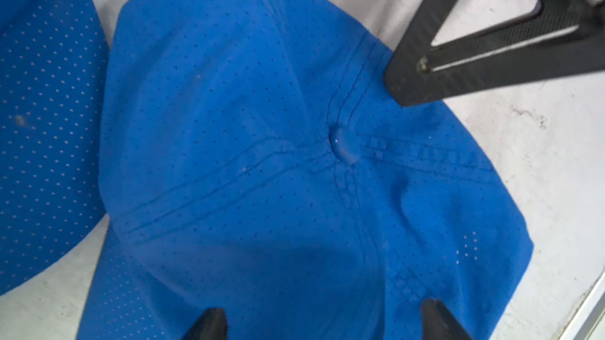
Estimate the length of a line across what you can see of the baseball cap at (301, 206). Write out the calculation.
True size: about 20.6 cm
Endpoints: (99, 182), (527, 234)
Apparent size = sqrt((527 - 99)^2 + (234 - 182)^2) = 431 px
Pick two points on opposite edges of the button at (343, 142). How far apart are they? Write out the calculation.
True size: about 1.8 cm
Endpoints: (337, 125), (352, 164)
Apparent size = sqrt((352 - 337)^2 + (164 - 125)^2) = 42 px
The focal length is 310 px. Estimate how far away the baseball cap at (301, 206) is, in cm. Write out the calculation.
Distance = focal length * true size / apparent size = 310 * 20.6 / 431 = 14.8 cm
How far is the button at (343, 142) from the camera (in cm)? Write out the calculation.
Distance = focal length * true size / apparent size = 310 * 1.8 / 42 = 13.3 cm
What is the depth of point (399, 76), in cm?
11.9
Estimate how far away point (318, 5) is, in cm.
14.4
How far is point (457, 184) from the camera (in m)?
0.15
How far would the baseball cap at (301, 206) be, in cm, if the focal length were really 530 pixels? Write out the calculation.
Distance = focal length * true size / apparent size = 530 * 20.6 / 431 = 25.3 cm
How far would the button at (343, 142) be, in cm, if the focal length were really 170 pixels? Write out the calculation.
Distance = focal length * true size / apparent size = 170 * 1.8 / 42 = 7.3 cm
